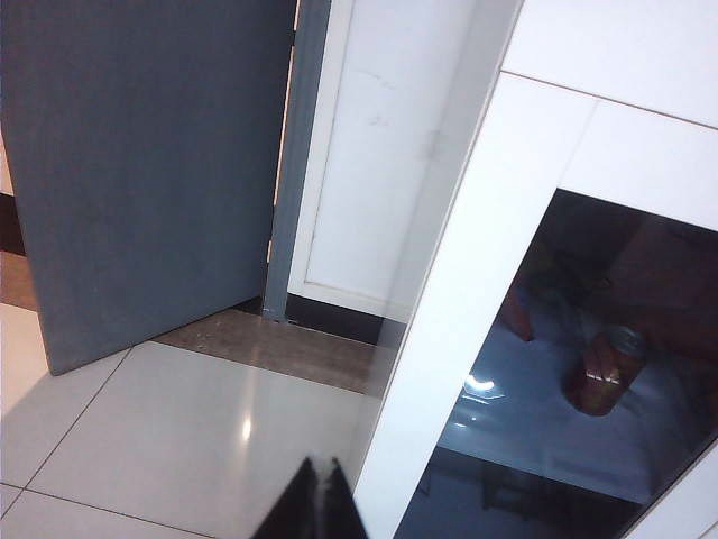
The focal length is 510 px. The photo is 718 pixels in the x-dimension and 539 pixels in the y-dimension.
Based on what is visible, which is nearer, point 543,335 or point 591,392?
point 591,392

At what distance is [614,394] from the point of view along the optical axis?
2.128 feet

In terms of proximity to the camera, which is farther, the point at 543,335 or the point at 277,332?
the point at 277,332

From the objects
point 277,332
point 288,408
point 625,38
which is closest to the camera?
point 625,38

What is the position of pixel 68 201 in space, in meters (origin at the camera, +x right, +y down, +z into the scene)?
(-0.532, -0.123, 0.909)

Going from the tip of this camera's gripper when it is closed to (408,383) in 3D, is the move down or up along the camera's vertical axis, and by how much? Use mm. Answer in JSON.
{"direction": "down", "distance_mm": 79}

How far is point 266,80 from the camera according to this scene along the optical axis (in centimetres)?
101.7

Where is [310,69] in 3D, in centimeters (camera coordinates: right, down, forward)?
(-10.9, -37.9, 95.9)

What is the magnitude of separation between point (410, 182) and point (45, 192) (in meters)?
0.664

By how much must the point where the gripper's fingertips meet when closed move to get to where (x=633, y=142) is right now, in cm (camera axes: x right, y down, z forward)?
(19.7, -12.9, 26.8)

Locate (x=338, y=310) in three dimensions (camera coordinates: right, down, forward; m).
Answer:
(-0.077, 0.100, 1.284)

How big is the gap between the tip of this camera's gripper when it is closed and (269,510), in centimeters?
98.9

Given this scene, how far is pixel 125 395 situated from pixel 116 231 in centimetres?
36.4

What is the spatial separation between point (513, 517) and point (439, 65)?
0.851 meters

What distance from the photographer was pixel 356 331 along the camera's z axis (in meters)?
1.312

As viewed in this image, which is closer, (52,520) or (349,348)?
(52,520)

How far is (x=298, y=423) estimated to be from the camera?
3.736 feet

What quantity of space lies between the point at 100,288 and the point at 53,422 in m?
0.281

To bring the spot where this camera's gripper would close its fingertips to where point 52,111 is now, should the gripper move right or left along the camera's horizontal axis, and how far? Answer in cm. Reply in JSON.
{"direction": "left", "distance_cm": 49.2}

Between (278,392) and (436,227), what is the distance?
2.801 ft

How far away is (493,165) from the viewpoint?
0.387 metres

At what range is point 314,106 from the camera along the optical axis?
39.44 inches

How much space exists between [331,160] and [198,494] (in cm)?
70.5

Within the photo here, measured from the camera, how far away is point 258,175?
44.30 inches

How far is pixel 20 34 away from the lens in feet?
2.389

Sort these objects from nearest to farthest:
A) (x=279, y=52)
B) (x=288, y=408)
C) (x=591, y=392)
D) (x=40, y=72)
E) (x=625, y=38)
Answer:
(x=625, y=38) < (x=591, y=392) < (x=40, y=72) < (x=279, y=52) < (x=288, y=408)

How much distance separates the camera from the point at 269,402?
116.8cm
